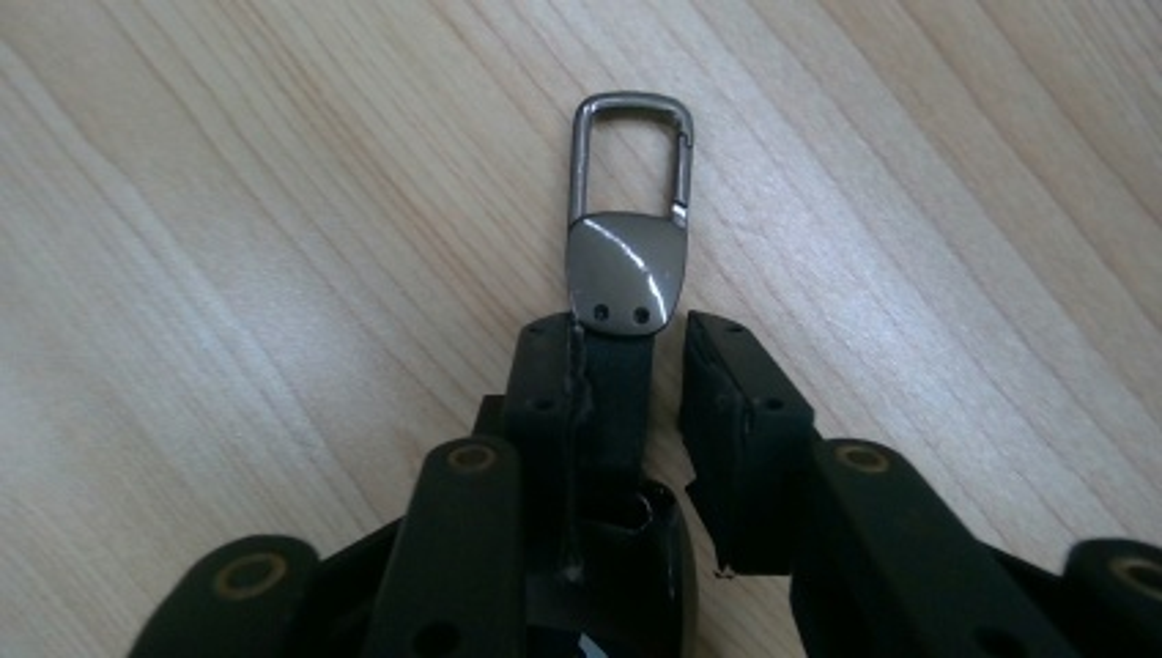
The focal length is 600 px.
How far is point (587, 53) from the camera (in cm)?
10.9
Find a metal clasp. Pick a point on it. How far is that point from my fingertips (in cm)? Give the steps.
Where the fingertips would meet: pixel (627, 363), depth ≈ 11.2 cm
Metal clasp: pixel (626, 245), depth ≈ 8.7 cm
Forward = object depth - fingertip depth = 8.7 - 11.2 = -2.5 cm
Right of the fingertips ≈ -0.2 cm
Down from the fingertips ≈ -1.9 cm
Distance = √(forward² + right² + down²) = √((-2.5)² + (-0.2)² + (-1.9)²) = 3.1 cm
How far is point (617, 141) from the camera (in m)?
0.109
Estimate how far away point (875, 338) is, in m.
0.109
